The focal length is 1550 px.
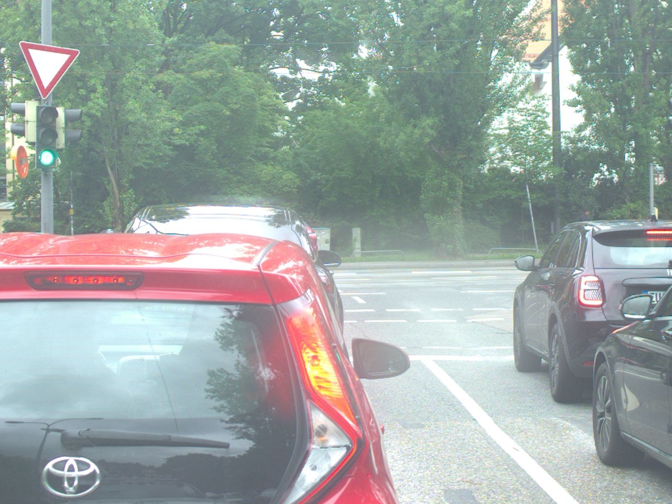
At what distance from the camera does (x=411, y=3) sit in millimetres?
49378

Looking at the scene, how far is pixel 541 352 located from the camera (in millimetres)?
15070

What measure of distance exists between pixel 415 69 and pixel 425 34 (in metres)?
1.44

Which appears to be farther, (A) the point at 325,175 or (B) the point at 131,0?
(A) the point at 325,175

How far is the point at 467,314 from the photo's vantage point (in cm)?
2418

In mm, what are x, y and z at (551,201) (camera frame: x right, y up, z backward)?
(8230, 1898, -59389)

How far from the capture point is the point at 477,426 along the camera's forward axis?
11.6 meters

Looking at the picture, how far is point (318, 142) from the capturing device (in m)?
69.1

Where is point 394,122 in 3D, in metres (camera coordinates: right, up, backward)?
(2.20, 4.86, -58.72)

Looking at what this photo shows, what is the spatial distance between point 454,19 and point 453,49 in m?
2.23

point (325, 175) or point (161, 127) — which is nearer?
point (161, 127)

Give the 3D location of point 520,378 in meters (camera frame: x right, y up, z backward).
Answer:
(1.82, -1.24, -15.40)

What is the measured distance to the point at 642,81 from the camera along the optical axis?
5862cm

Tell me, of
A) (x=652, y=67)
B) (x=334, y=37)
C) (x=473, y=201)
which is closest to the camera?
(x=473, y=201)

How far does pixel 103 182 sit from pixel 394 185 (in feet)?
36.4

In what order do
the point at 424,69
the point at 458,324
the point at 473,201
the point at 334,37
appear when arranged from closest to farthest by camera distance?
the point at 458,324
the point at 424,69
the point at 473,201
the point at 334,37

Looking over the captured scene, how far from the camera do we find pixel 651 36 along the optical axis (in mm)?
57826

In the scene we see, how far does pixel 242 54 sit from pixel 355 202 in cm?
961

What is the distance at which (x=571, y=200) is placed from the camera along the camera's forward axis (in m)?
59.8

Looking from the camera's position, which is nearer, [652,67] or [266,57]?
[652,67]

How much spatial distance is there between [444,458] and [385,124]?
1940 inches

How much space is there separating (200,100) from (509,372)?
48.9m

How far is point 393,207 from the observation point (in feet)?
195
